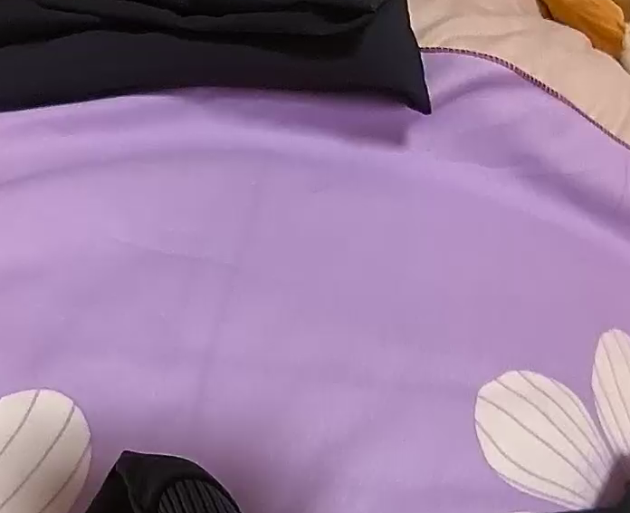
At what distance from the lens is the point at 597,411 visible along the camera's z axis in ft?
0.749

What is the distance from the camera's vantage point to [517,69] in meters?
0.303

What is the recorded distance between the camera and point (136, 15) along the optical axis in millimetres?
240

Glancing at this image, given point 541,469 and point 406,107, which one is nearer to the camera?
point 541,469

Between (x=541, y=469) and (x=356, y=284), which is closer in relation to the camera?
(x=541, y=469)

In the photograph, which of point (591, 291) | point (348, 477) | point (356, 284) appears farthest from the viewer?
point (591, 291)

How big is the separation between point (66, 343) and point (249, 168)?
0.405ft

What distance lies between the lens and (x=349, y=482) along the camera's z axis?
0.558 feet

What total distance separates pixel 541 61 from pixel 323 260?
21.4 centimetres

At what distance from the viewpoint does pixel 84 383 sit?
0.164 metres

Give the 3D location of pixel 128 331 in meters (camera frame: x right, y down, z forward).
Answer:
(-0.064, 0.024, 0.183)

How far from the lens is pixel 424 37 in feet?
0.997

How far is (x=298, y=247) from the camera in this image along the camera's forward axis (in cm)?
23.4

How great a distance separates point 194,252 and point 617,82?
0.349 m

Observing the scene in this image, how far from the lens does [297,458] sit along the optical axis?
0.559 ft

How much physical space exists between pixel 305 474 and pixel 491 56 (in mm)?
253

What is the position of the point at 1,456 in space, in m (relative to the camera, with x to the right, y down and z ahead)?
(-0.094, 0.056, 0.139)

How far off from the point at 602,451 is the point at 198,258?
0.627 feet

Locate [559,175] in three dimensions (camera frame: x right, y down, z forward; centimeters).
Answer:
(14.7, -5.5, 31.5)

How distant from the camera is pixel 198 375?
0.180m

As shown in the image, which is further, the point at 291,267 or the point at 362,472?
the point at 291,267

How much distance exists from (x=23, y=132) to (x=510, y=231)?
251mm

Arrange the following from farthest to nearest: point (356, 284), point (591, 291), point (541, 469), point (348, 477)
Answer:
point (591, 291), point (356, 284), point (541, 469), point (348, 477)
